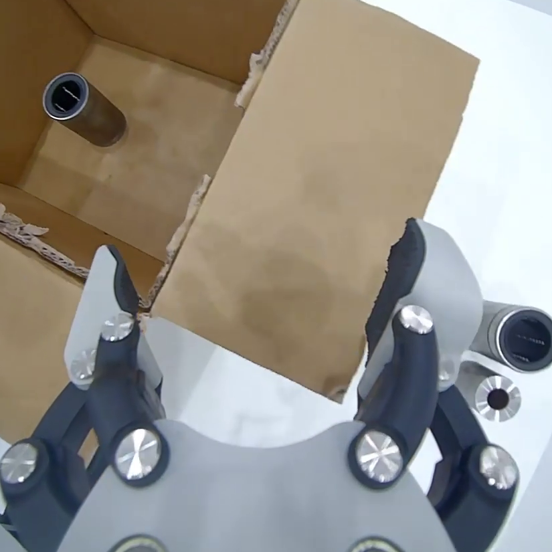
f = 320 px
What's the actual width across the metal cylinder at (73,102)?
a. 19.6 cm b. 4.8 cm c. 9.7 cm
=> b
Is the box or is the metal cylinder at (73,102) the farther one from the camera?
a. the box b. the metal cylinder
=> b
